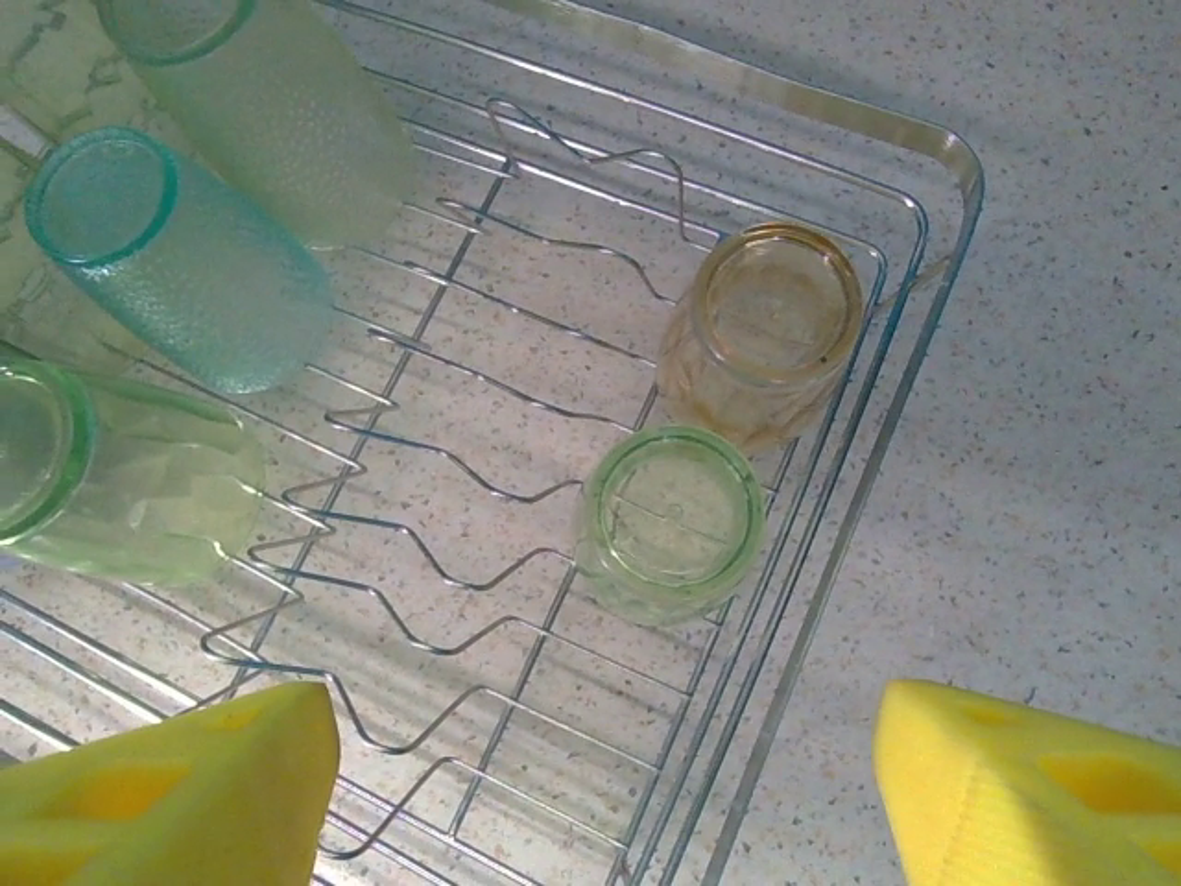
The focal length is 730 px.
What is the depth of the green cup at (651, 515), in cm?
21.9
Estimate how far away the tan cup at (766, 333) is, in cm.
23.5
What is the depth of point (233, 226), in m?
0.26
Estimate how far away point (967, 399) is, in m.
0.32
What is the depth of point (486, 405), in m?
0.34
